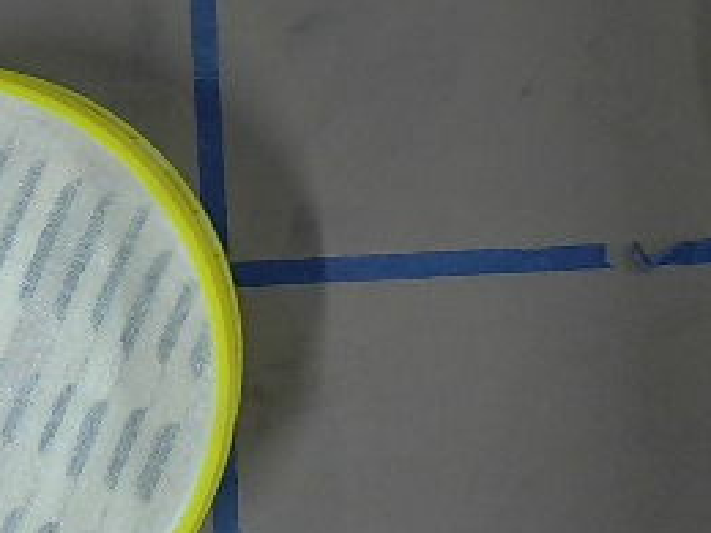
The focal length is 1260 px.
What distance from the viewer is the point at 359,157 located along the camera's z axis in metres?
0.493

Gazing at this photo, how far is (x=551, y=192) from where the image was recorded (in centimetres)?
49.8

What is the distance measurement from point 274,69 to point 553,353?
0.157 m

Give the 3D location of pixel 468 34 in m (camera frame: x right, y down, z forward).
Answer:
(0.045, -0.091, 0.490)

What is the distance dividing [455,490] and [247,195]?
0.143 metres

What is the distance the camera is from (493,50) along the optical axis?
1.611 ft

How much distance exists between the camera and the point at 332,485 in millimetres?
506

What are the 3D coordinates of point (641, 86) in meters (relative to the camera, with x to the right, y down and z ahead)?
(0.113, -0.071, 0.495)

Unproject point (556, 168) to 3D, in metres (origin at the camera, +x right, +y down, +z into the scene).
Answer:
(0.079, -0.039, 0.497)

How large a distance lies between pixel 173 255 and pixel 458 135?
12.1 centimetres

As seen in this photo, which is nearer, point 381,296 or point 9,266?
point 9,266

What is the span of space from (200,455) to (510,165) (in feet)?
0.532

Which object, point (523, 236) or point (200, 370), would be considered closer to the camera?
point (200, 370)

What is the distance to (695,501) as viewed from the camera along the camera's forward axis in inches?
20.20

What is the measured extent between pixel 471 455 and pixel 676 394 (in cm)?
8.5

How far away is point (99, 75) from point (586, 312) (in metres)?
0.212

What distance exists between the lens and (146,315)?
46.9 centimetres

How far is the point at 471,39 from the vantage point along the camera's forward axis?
490 mm

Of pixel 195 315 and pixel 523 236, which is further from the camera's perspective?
pixel 523 236

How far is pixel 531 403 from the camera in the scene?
0.506 metres

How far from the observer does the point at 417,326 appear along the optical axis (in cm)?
50.1
